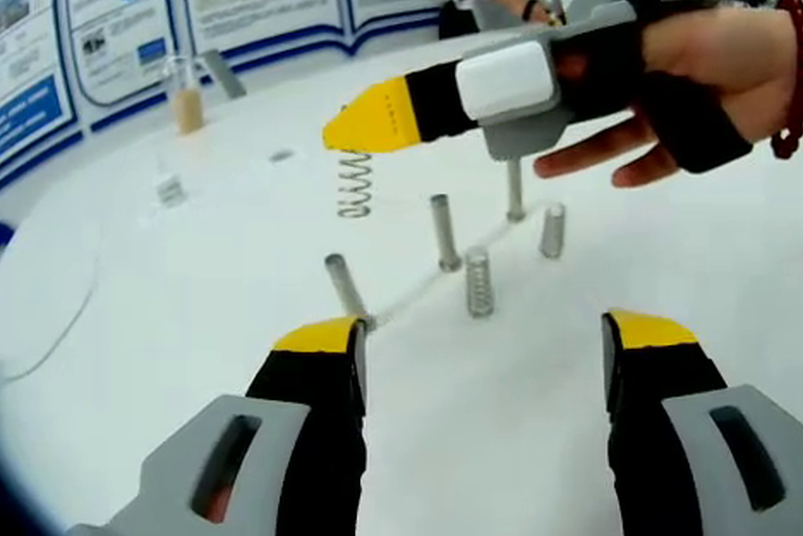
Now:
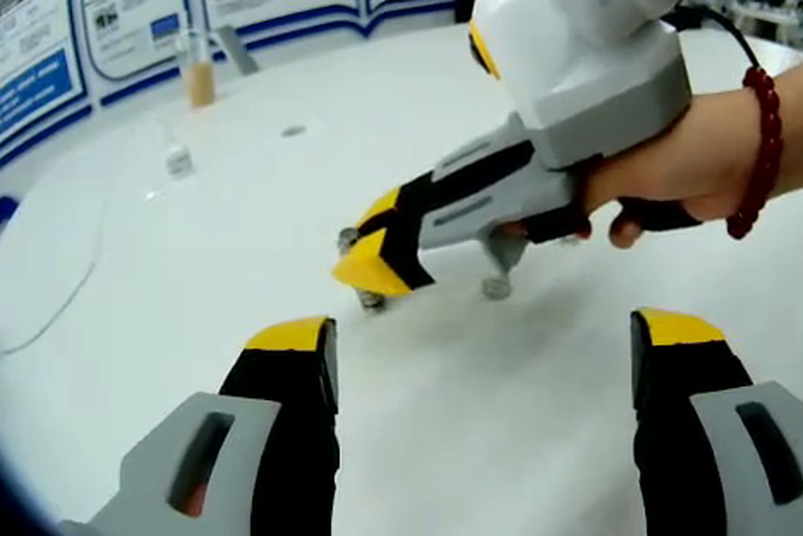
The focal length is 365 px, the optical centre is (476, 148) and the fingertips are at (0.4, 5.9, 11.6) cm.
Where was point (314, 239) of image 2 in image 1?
[303, 265]
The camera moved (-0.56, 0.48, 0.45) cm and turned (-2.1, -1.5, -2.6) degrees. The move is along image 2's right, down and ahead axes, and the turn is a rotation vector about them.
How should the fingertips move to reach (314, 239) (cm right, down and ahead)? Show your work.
In image 1: (303, 265)
Lens distortion: too large to triangulate
Estimated depth: about 26.1 cm
Right of the camera: about -12.7 cm
Down from the camera: about 7.2 cm
Offset = (right, down, depth) - fingertips = (-12.7, 7.2, 26.1) - (0.4, 5.9, 11.6) = (-13.1, 1.3, 14.5) cm
Would closing now pinch that exact spot? no
